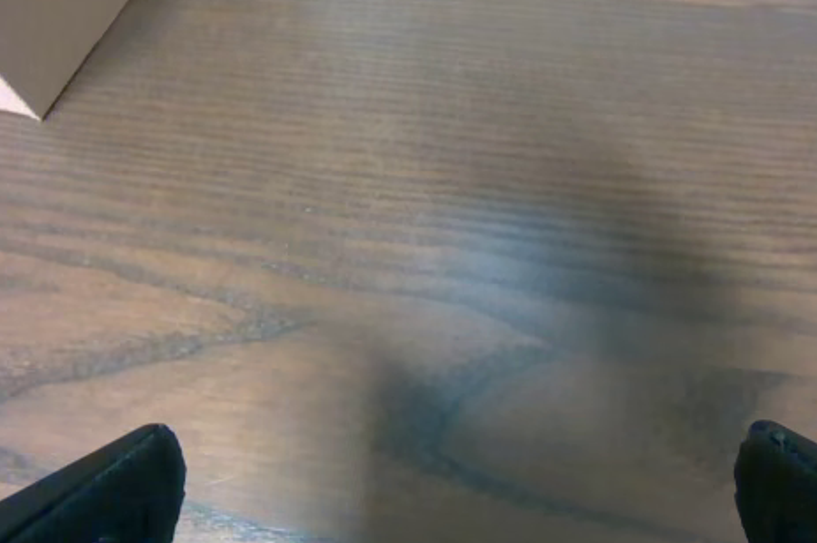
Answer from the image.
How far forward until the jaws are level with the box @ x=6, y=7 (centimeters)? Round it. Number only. 14
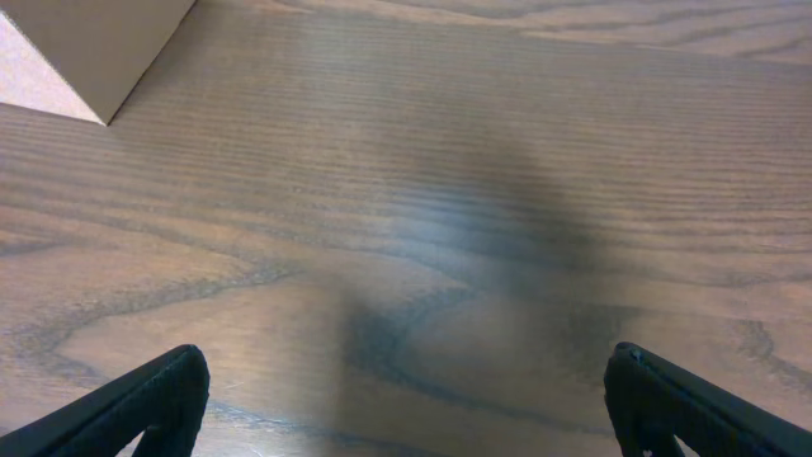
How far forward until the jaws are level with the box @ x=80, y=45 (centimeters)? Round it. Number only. 14
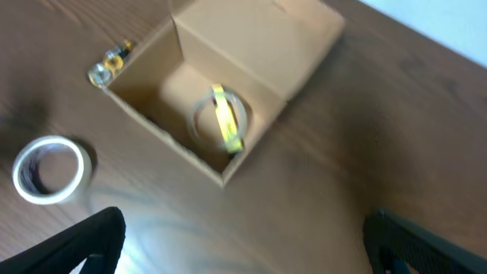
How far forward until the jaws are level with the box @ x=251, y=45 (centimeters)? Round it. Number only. 29
